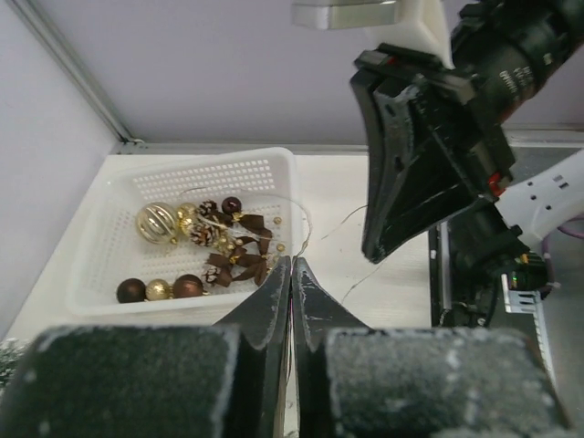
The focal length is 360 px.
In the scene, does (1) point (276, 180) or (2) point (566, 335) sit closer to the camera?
(2) point (566, 335)

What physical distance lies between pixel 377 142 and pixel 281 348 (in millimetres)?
165

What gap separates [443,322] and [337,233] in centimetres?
21.5

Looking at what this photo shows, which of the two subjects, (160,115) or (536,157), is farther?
(160,115)

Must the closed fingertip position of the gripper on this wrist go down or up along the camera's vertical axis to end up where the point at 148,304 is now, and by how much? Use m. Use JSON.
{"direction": "down", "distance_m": 0.095}

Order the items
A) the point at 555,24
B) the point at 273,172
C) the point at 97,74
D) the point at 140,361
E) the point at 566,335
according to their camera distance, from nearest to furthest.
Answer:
the point at 140,361, the point at 555,24, the point at 566,335, the point at 273,172, the point at 97,74

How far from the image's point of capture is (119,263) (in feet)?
2.011

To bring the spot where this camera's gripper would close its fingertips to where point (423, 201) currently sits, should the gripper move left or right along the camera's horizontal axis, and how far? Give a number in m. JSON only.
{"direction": "right", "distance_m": 0.084}

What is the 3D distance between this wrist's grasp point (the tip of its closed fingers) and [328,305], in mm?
58

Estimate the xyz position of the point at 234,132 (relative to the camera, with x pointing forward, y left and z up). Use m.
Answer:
(0.822, 0.139, 0.205)

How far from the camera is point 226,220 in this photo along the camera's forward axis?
63.4cm

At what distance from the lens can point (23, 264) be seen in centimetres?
66.0

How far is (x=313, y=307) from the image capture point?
91 millimetres

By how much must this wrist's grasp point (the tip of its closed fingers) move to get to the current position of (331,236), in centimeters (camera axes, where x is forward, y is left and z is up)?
(46.2, -6.4, -0.8)

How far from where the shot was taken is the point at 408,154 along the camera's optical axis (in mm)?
190

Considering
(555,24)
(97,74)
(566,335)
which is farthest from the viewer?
(97,74)

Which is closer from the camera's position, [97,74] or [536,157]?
[536,157]

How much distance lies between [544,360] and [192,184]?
1.960ft

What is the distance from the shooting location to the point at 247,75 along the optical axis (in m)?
0.687

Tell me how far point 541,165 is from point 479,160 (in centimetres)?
53.4

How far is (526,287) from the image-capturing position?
0.506 metres

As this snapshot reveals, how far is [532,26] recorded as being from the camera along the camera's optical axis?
0.581ft

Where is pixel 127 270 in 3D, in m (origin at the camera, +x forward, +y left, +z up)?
(0.624, 0.295, -0.086)

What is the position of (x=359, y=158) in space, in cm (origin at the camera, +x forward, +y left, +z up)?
(69.4, -12.6, 12.3)

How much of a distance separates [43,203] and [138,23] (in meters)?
0.390

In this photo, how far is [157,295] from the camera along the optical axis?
0.570 metres

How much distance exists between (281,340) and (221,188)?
0.601m
